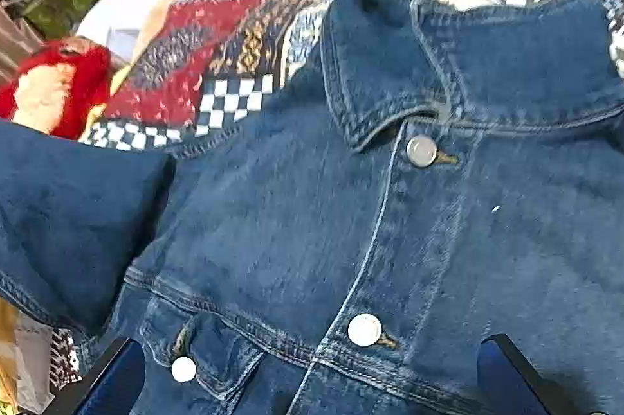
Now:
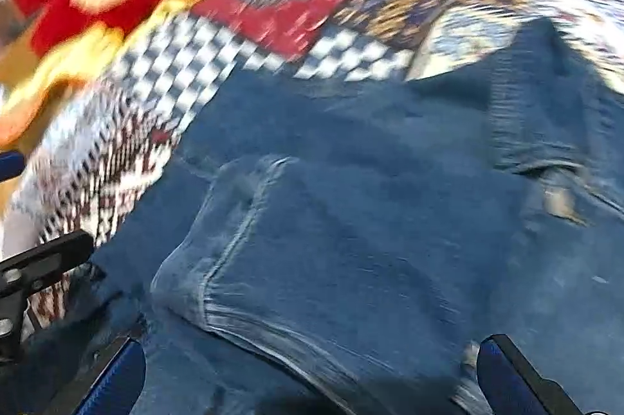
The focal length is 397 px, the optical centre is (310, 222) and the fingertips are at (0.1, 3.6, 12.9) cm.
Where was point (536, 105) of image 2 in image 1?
[362, 72]
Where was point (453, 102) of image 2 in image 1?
[306, 103]
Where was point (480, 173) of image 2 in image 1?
[339, 160]
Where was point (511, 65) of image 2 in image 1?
[331, 46]
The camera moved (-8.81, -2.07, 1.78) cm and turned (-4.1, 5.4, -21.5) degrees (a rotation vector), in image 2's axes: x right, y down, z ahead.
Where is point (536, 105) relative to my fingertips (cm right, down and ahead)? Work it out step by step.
Match in image 1: (362, 72)
Lens distortion: too large to triangulate
Depth ≈ 19.9 cm
Right of the camera ≈ 13.4 cm
Down from the camera ≈ -6.9 cm
Offset = (right, down, depth) - fingertips = (13.4, -6.9, 19.9) - (0.1, 3.6, 12.9) = (13.3, -10.5, 7.0) cm
Between the fingers? no
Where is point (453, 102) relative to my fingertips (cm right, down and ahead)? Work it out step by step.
Match in image 1: (306, 103)
Lens distortion: too large to triangulate
Depth ≈ 23.5 cm
Right of the camera ≈ 9.2 cm
Down from the camera ≈ -7.7 cm
Offset = (right, down, depth) - fingertips = (9.2, -7.7, 23.5) - (0.1, 3.6, 12.9) = (9.1, -11.3, 10.6) cm
Between the fingers? no
